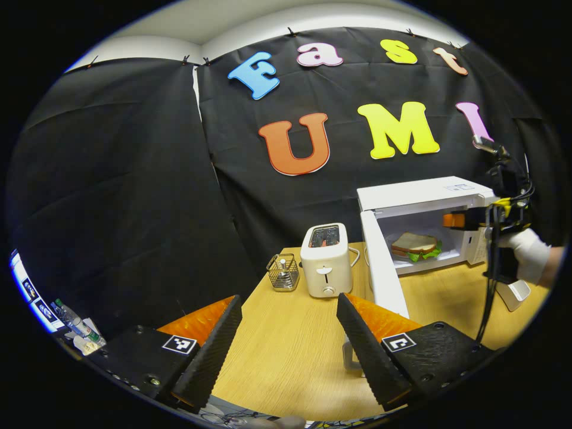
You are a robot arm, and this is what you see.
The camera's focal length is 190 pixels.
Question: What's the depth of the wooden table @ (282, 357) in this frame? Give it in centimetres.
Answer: 28.6 centimetres

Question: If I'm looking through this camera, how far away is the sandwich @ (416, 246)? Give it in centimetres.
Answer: 43.6 centimetres

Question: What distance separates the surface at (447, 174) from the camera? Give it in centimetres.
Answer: 61.0 centimetres

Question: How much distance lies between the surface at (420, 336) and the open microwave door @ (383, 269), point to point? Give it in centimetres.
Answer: 14.0 centimetres

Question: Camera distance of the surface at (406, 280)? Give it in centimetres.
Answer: 40.8 centimetres

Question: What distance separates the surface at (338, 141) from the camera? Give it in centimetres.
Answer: 70.8 centimetres

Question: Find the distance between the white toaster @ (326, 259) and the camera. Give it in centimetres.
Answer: 40.2 centimetres

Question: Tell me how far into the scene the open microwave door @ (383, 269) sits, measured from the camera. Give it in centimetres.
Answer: 19.0 centimetres

